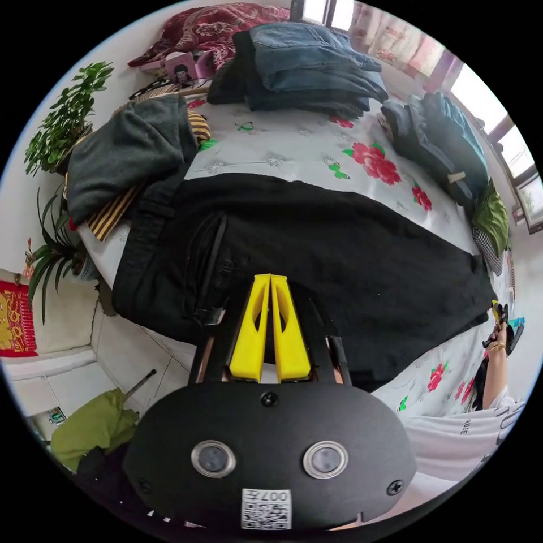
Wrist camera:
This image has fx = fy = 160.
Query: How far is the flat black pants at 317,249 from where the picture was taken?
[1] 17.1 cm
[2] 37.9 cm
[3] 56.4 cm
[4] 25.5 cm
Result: 4
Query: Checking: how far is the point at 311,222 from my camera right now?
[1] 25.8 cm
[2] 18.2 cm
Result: 1
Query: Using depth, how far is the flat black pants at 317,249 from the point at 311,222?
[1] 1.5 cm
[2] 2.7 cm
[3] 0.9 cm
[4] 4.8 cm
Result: 4
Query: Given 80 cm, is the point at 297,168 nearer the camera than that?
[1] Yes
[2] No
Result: 1
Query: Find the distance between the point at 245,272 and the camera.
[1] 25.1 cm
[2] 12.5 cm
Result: 1
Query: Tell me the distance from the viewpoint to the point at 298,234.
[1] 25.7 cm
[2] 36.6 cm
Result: 1
